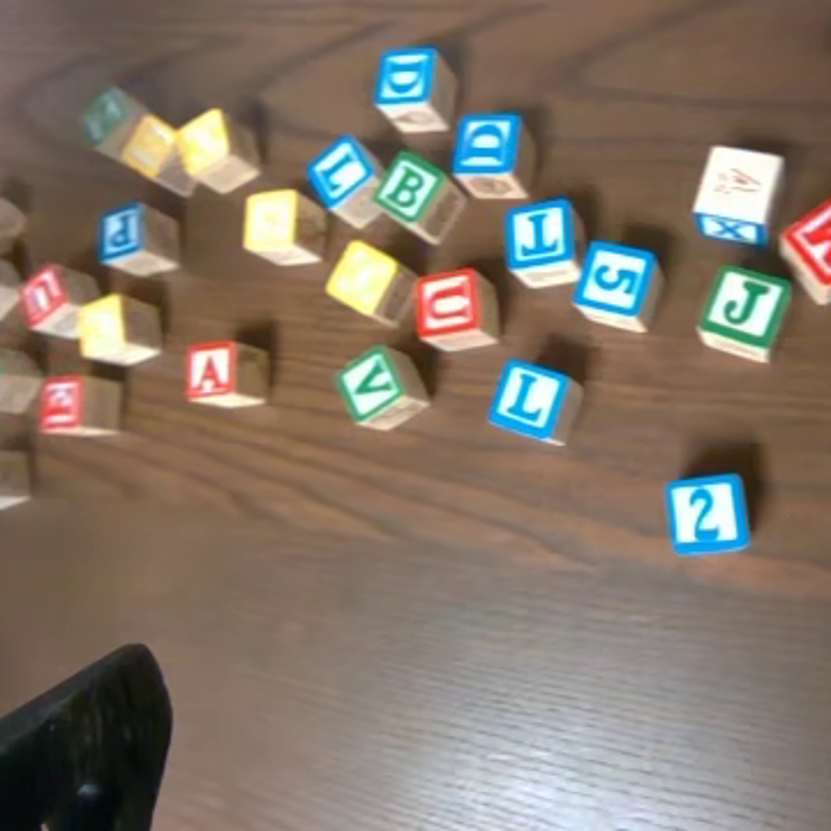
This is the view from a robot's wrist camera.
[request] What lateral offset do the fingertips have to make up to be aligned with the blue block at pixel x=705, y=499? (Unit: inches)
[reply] Right: 2.9 inches
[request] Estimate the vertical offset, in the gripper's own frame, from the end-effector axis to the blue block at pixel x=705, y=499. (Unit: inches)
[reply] Down: 3.4 inches
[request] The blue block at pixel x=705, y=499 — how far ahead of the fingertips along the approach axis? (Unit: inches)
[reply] 7.5 inches
